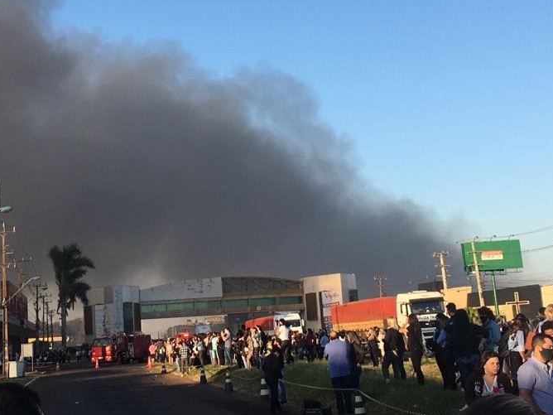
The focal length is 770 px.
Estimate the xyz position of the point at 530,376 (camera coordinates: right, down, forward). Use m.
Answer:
(2.84, 1.90, 8.97)

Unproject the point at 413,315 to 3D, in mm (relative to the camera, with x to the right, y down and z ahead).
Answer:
(3532, 2797, 20474)

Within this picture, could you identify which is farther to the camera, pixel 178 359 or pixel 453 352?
pixel 178 359

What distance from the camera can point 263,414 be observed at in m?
19.0

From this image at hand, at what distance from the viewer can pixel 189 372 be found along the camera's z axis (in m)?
39.8

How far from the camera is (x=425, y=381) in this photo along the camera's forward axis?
1938cm

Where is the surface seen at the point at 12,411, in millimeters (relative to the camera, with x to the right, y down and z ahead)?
(-981, 759, 2804)

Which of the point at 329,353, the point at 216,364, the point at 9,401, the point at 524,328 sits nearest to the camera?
the point at 9,401

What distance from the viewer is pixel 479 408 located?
8.27 ft

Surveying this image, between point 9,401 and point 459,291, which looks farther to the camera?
point 459,291

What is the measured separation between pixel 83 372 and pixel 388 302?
21433 mm

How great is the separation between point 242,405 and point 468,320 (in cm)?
837

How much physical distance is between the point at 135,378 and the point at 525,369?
32233mm

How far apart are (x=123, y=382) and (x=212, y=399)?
13404 millimetres

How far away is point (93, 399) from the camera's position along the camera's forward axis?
25871mm

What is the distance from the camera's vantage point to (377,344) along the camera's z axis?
28060mm

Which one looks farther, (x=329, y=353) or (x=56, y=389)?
(x=56, y=389)

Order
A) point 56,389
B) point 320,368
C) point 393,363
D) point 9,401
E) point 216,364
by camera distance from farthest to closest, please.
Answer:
point 216,364
point 56,389
point 320,368
point 393,363
point 9,401

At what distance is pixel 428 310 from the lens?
46.2 m

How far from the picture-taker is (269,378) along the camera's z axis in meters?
19.4

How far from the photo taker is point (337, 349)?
16.8 m

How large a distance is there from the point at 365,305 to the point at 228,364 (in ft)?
62.5

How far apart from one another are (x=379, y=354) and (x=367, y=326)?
92.2 ft
